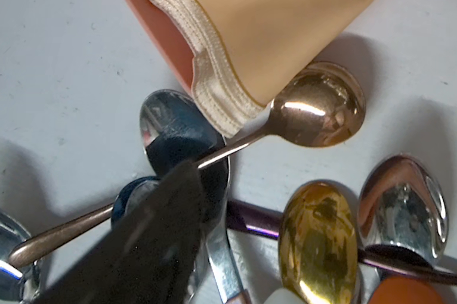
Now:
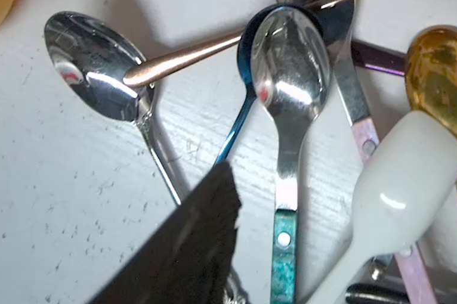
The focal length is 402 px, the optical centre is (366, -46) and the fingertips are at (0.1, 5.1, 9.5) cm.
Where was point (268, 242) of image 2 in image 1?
out of view
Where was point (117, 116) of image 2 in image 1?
[3, 297]
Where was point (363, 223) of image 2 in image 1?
out of view
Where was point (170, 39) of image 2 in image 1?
[61, 208]
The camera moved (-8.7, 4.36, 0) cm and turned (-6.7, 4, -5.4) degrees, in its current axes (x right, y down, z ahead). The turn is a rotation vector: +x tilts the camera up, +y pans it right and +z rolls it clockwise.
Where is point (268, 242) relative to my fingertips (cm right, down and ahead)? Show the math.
Same point in image 1: out of view, so can't triangulate
Depth ≈ 21.5 cm
Right of the camera ≈ -5.2 cm
Down from the camera ≈ 14.4 cm
From the fingertips = (right, down, depth) − fingertips = (-5.2, 14.4, 21.5) − (0.1, 5.1, 9.5) = (-5.3, 9.3, 12.0) cm
Between the fingers? no
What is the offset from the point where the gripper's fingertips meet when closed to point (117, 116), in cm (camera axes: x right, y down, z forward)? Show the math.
Same point in image 1: (3, 297)
Lens distortion: small
Corrected for the turn = (3, 297) rotated by (6.7, -4, 5.4) degrees = (-46, 207)
Shift in x = -46 − 117 = -163 px
Pixels from centre = -46 − 366 = -412 px
Depth = (focal length × move right − pixels from centre × move ahead) / shift = (402 × (-8.7) − (-412) × 0) / (-163) = (-3497.4 − 0) / (-163) = -3497.4 / (-163) = 21.5 cm
Right of the camera ≈ -13.4 cm
Down from the camera ≈ 8.1 cm
From the fingertips = (right, down, depth) − fingertips = (-13.4, 8.1, 21.5) − (0.1, 5.1, 9.5) = (-13.5, 3.0, 12.0) cm
Between the fingers? no
